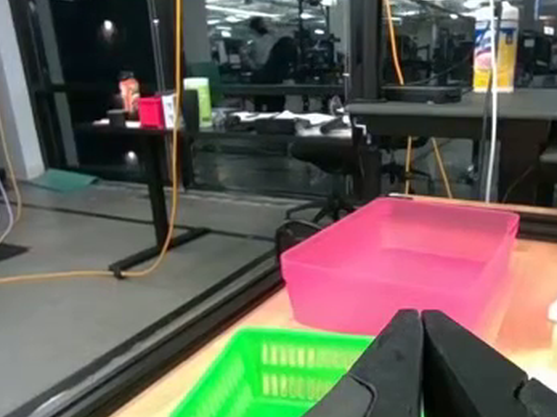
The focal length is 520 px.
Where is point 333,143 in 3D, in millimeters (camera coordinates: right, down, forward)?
(225, -259, 2107)

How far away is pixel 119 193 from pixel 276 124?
255.0 cm

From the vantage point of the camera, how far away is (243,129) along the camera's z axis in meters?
2.398

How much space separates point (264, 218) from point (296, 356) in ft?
10.668

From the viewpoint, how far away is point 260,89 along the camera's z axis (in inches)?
142.80

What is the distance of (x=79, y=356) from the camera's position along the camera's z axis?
2106mm

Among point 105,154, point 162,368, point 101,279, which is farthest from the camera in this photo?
point 105,154

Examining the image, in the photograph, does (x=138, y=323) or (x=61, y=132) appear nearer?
(x=138, y=323)

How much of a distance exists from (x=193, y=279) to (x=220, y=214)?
1116 millimetres

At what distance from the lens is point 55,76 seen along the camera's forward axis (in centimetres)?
468.4

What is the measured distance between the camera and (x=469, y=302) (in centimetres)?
40.9

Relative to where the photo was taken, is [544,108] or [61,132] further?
[61,132]

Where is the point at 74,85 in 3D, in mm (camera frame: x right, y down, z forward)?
(-1638, -993, 4620)

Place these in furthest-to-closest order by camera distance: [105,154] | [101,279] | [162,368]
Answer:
[105,154] > [101,279] > [162,368]

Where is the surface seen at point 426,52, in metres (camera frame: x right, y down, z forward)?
(0.798, -0.842, 2.771)

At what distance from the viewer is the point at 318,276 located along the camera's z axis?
467 millimetres

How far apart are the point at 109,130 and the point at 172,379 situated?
2.416 metres

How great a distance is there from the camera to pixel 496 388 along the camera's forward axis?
0.064m

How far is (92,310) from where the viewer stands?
248.6 cm

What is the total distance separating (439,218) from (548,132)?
46.1 centimetres

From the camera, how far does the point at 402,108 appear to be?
1118mm

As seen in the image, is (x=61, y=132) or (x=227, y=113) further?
(x=61, y=132)

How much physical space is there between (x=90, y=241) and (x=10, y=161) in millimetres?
1729
